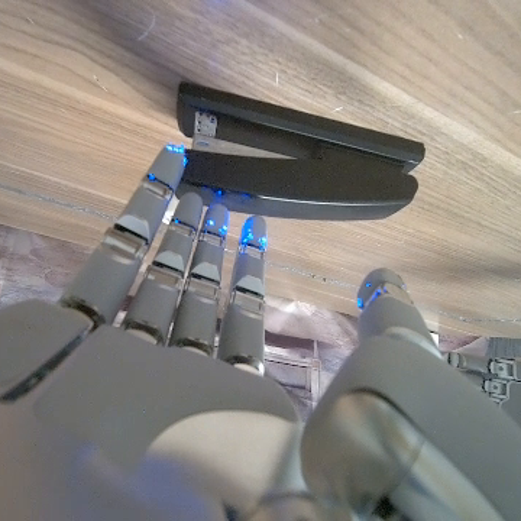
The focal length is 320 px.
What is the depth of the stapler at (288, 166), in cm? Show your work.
Physical size ≈ 13.5 cm
Edges: (192, 141), (412, 198)
Apparent size = √((412 - 192)² + (198 - 141)²) = 227 px
Depth = focal length × physical size / apparent size = 320 × 13.5 / 227 = 19.0 cm
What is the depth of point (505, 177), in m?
0.211
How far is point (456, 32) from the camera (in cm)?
13.0
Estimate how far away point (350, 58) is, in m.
0.150
